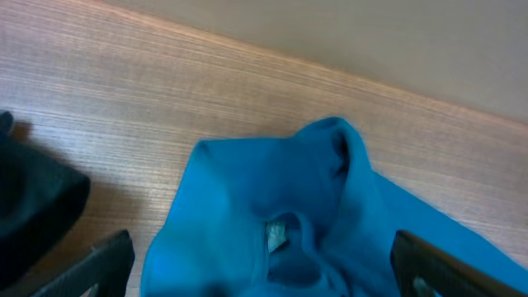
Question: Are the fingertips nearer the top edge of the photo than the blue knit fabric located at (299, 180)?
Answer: no

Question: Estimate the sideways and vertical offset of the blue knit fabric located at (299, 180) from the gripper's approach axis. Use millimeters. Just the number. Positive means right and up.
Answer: (30, -48)

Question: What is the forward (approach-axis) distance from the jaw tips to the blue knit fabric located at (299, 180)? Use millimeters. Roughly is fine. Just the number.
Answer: 116

